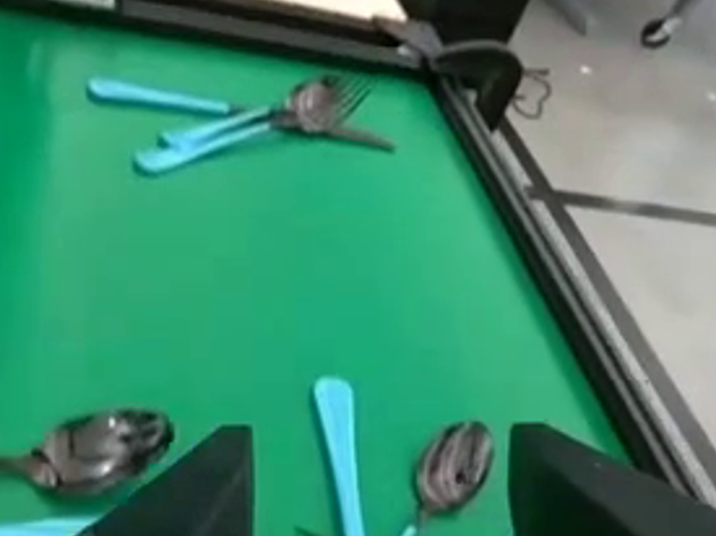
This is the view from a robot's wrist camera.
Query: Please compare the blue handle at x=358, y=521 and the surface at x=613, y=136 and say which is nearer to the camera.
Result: The blue handle at x=358, y=521, I think.
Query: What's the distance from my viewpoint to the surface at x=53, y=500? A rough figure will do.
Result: Looks like 35 cm.
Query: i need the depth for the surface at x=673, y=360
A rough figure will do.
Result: About 217 cm from the camera.
